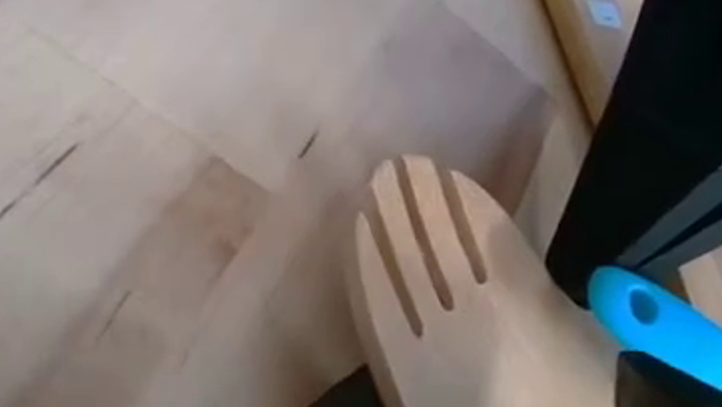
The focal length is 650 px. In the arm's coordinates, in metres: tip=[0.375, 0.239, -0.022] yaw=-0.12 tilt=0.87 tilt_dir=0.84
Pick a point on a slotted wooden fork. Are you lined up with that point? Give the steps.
Slotted wooden fork: at (477, 374)
Where the gripper would land, going straight down: (521, 373)
Offset right in the image: about -0.012 m
Offset up in the image: about -0.001 m
Image right, in the arm's axes = (cos(yaw), sin(yaw)) = (cos(-0.12), sin(-0.12)) = (0.993, -0.120)
Image up, in the arm's axes = (-sin(yaw), cos(yaw)) = (0.120, 0.993)
Move = offset right * image right + offset up * image up = -0.012 * (0.993, -0.120) + (-0.001) * (0.120, 0.993) = (-0.012, 0.000) m
Goal = tip + move = (0.375, 0.239) + (-0.012, 0.000) = (0.363, 0.239) m
Distance to move = sqrt((-0.012)^2 + 0.000^2) = 0.012 m
Lined up (within 0.02 m)? 0.012 < 0.02, so yes
